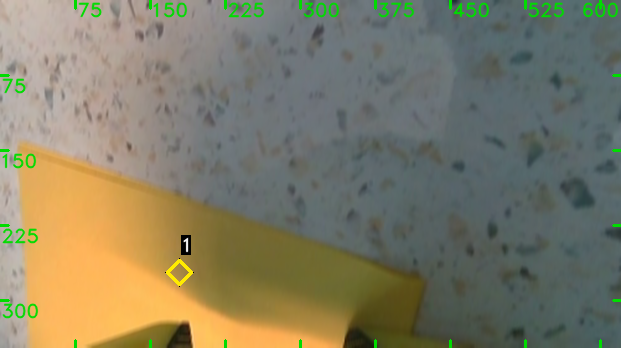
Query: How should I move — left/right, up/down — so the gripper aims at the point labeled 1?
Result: left by 2.0 cm; up by 0.5 cm
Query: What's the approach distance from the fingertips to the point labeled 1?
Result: 1.5 cm
